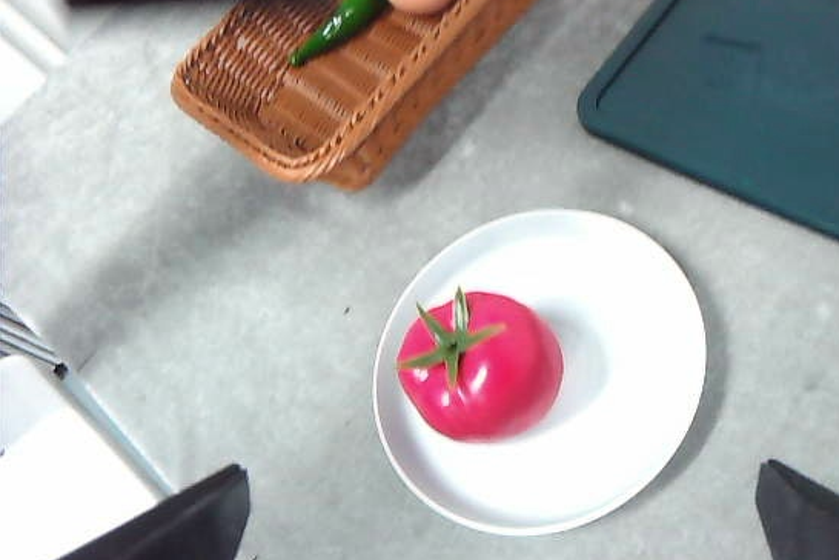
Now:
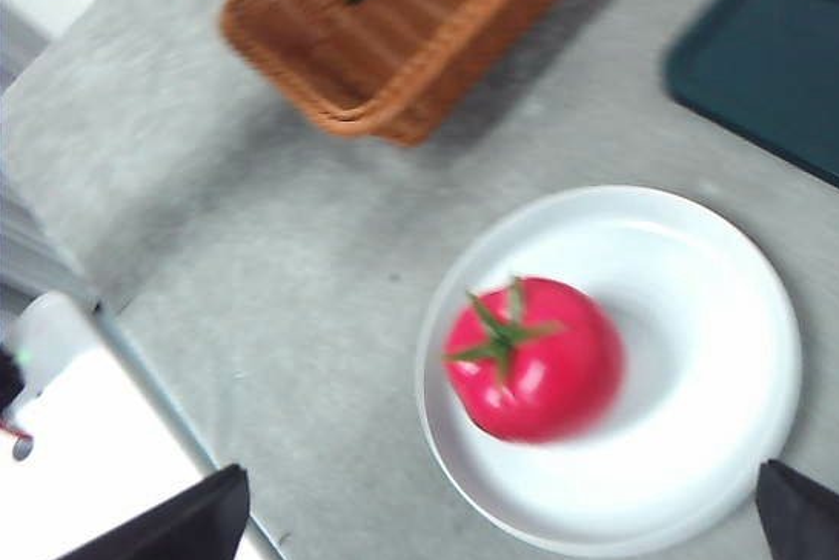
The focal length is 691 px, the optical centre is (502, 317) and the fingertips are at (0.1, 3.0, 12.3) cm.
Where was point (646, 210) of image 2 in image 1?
[572, 228]
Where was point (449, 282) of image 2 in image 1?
[398, 308]
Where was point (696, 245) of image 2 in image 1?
[616, 255]
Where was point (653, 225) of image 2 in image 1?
[579, 241]
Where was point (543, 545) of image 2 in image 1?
[497, 531]
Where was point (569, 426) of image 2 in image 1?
[515, 423]
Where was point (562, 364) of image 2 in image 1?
[506, 364]
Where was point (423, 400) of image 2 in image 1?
[379, 417]
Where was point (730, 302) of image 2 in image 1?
[649, 302]
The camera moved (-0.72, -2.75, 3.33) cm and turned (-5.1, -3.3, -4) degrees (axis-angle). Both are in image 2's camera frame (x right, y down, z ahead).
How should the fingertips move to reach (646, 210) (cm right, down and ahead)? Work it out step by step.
Match in image 1: (572, 228)
Lens distortion: small
Without the rotation = (572, 228) rotated by (5.1, 3.3, 4) degrees = (622, 170)
Shift in y = 170 - 210 = -40 px
Pixels from centre = 170 - 317 = -147 px
Depth = (focal length * move down - pixels from centre * move ahead) / shift = (691 * (-2.75) - (-147) * 3.33) / (-40) = (-1900.25 - (-489.51)) / (-40) = -1410.74 / (-40) = 35.3 cm
Right of the camera = (x - centre x) * depth / focal length = (646 - 502) * 35.3 / 691 = 7.4 cm
Down from the camera = (y - centre y) * depth / focal length = (210 - 317) * 35.3 / 691 = -5.5 cm
From the fingertips = (right, down, depth) - fingertips = (7.4, -5.5, 35.3) - (0.1, 3.0, 12.3) = (7.3, -8.5, 23.0) cm
Between the fingers? no
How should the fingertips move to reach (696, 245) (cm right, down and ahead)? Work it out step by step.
Match in image 1: (616, 255)
Lens distortion: small
Without the rotation = (616, 255) rotated by (5.1, 3.3, 4) degrees = (665, 201)
Shift in y = 201 - 245 = -44 px
Pixels from centre = 201 - 317 = -116 px
Depth = (focal length * move down - pixels from centre * move ahead) / shift = (691 * (-2.75) - (-116) * 3.33) / (-44) = (-1900.25 - (-386.28)) / (-44) = -1513.97 / (-44) = 34.4 cm
Right of the camera = (x - centre x) * depth / focal length = (696 - 502) * 34.4 / 691 = 9.7 cm
Down from the camera = (y - centre y) * depth / focal length = (245 - 317) * 34.4 / 691 = -3.6 cm
From the fingertips = (right, down, depth) - fingertips = (9.7, -3.6, 34.4) - (0.1, 3.0, 12.3) = (9.6, -6.6, 22.1) cm
Between the fingers? no
